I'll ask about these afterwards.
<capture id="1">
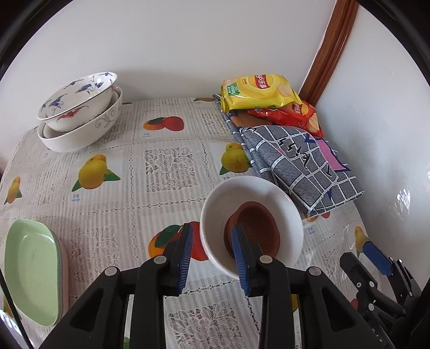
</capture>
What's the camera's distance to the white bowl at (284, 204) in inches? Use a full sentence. From where the picture was taken, the white bowl at (284, 204) is about 7.6in away.
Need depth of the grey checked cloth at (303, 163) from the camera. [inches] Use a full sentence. From the viewpoint of this photo, the grey checked cloth at (303, 163) is 11.2in away.
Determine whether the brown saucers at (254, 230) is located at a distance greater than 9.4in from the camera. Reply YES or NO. NO.
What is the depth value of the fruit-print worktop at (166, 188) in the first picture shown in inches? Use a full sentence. The fruit-print worktop at (166, 188) in the first picture shown has a depth from the camera of 9.2in.
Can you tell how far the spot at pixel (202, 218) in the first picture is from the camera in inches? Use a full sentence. Seen from the camera, the spot at pixel (202, 218) in the first picture lies at a depth of 6.1in.
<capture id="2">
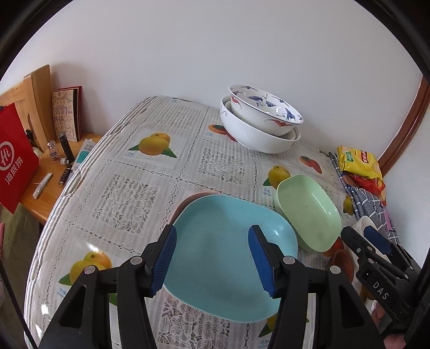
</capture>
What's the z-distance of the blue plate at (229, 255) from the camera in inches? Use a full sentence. Looking through the camera, the blue plate at (229, 255) is about 7.4in away.
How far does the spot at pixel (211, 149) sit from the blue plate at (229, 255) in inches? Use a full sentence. A string stretched from the blue plate at (229, 255) to the spot at pixel (211, 149) would measure 7.8in.
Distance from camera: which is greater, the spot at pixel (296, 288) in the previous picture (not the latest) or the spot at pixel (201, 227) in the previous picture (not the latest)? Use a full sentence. When the spot at pixel (296, 288) in the previous picture (not the latest) and the spot at pixel (201, 227) in the previous picture (not the latest) are compared by camera distance, the farther is the spot at pixel (201, 227) in the previous picture (not the latest).
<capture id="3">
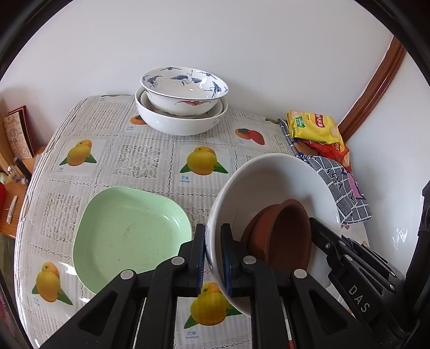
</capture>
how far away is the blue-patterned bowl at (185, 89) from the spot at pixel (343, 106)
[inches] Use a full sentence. The actual distance between the spot at pixel (343, 106) and the blue-patterned bowl at (185, 89) is close to 24.5in.
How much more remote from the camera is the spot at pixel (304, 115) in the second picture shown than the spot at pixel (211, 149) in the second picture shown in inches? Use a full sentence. Depth-wise, the spot at pixel (304, 115) in the second picture shown exceeds the spot at pixel (211, 149) in the second picture shown by 4.4in.
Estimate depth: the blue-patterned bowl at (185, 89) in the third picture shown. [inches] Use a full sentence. The camera sees the blue-patterned bowl at (185, 89) in the third picture shown at a depth of 13.8in.
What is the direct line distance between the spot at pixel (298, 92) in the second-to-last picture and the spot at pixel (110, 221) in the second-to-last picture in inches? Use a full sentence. The estimated distance from the spot at pixel (110, 221) in the second-to-last picture to the spot at pixel (298, 92) in the second-to-last picture is 20.8in.
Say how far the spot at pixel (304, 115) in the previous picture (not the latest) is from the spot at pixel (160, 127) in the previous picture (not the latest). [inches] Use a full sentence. The real-world distance between the spot at pixel (304, 115) in the previous picture (not the latest) and the spot at pixel (160, 127) in the previous picture (not the latest) is approximately 16.5in.
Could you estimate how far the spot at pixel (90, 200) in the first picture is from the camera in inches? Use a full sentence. The range from the camera to the spot at pixel (90, 200) in the first picture is 7.7in.
